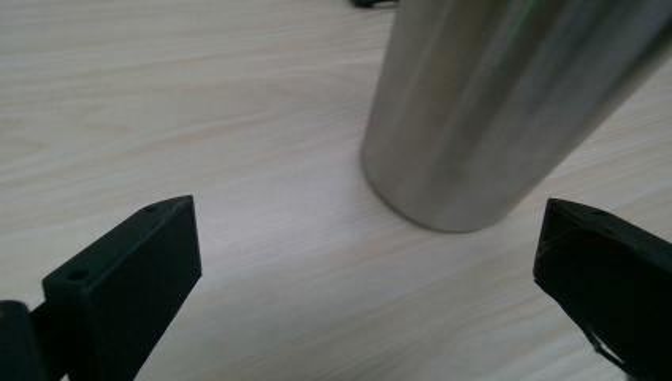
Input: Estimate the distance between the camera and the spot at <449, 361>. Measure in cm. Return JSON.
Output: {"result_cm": 14.9}
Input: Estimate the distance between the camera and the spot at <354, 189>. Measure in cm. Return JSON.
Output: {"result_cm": 19.2}
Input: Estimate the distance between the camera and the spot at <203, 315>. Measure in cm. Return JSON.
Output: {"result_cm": 14.8}
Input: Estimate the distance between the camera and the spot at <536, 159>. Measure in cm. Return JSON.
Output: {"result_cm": 14.1}
